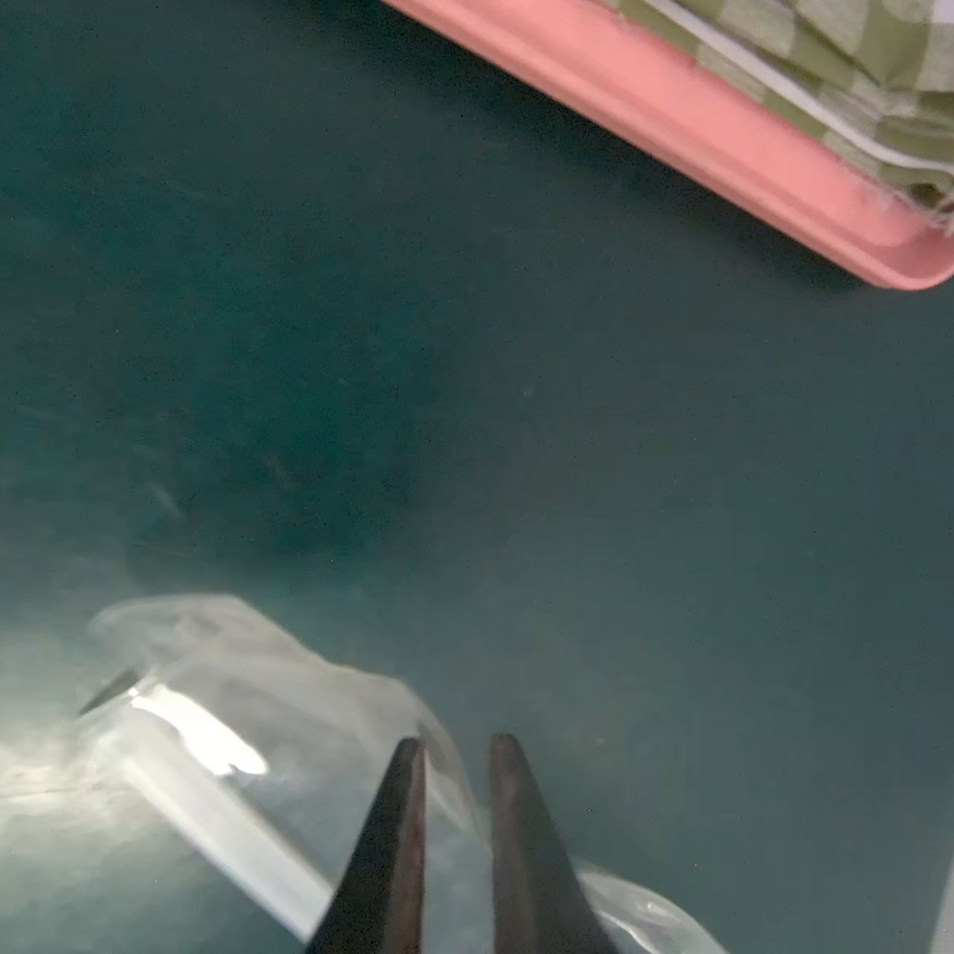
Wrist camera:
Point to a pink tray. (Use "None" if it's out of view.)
(699, 125)

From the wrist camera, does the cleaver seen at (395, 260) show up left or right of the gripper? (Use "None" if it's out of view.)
None

